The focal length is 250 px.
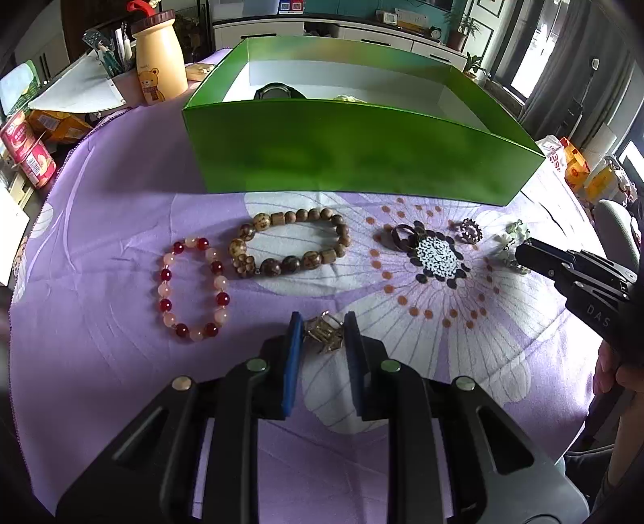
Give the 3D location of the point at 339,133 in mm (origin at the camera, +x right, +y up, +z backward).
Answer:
(10, 71, -132)

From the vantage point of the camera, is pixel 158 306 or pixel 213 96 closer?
pixel 158 306

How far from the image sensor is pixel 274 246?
151mm

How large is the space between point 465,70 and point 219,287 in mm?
2760

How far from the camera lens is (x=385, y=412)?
2.56 inches

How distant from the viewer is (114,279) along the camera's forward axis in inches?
4.93

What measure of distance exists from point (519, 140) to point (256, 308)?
268 millimetres

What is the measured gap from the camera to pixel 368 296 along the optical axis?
0.143 meters

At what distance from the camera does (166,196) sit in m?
0.162

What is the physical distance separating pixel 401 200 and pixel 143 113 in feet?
1.125

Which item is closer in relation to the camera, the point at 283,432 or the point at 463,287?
the point at 283,432

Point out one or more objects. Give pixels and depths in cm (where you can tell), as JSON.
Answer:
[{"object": "silver ring", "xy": [468, 231]}, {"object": "brown wooden bead bracelet", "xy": [289, 246]}, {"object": "dark ring", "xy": [403, 235]}, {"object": "small gold clip", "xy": [324, 332], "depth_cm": 12.5}, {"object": "yellow bear bottle", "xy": [157, 65]}, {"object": "box wall", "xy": [354, 157], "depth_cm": 14.9}]

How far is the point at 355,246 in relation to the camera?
0.158m

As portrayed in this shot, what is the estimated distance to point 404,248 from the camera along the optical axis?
0.526 feet

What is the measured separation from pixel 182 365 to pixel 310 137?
148mm

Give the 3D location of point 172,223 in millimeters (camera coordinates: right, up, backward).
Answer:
(-105, 22, -150)

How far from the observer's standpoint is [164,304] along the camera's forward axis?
121 millimetres

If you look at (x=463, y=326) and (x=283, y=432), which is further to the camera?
(x=463, y=326)
